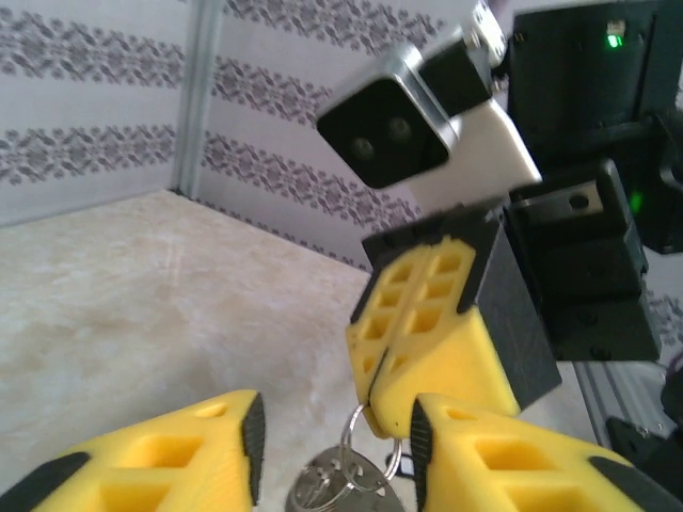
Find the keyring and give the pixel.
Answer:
(368, 461)

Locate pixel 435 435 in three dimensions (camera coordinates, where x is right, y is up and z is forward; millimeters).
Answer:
(19, -32, 76)

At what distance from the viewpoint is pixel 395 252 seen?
0.164m

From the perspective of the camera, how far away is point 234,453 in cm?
7.5

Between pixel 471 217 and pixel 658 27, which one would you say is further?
pixel 658 27

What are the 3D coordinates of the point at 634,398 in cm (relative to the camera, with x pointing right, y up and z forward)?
(38.4, -17.8, 53.1)

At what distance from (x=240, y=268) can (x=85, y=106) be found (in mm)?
318

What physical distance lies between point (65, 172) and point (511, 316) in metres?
0.652

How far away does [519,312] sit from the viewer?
128 mm

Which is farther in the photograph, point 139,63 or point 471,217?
point 139,63

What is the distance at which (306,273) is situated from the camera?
0.602 metres

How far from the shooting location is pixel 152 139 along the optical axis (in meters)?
0.721

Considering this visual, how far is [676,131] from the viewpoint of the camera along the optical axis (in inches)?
7.53

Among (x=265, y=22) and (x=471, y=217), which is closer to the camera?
(x=471, y=217)

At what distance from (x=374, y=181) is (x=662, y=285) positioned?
0.629m

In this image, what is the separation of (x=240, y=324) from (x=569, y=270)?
0.365 m

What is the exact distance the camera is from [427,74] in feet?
0.458

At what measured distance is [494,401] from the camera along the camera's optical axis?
0.114 meters
